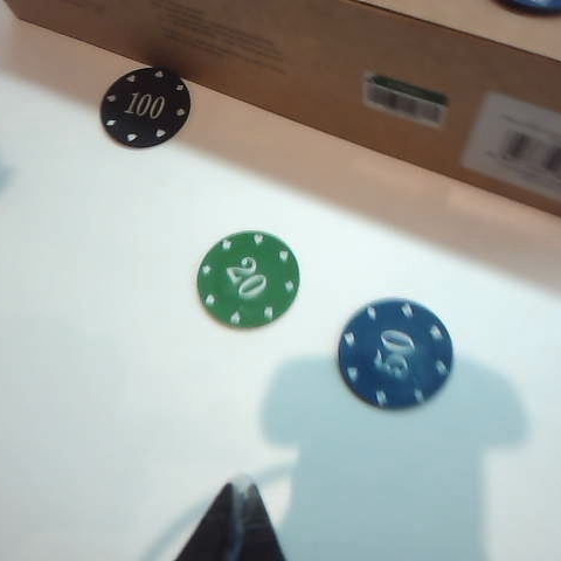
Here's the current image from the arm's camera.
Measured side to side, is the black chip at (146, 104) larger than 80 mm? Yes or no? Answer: no
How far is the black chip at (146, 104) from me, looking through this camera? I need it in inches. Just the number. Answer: 8.9
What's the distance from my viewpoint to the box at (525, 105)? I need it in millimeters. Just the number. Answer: 152
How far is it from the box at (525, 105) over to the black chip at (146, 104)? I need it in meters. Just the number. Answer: 0.149
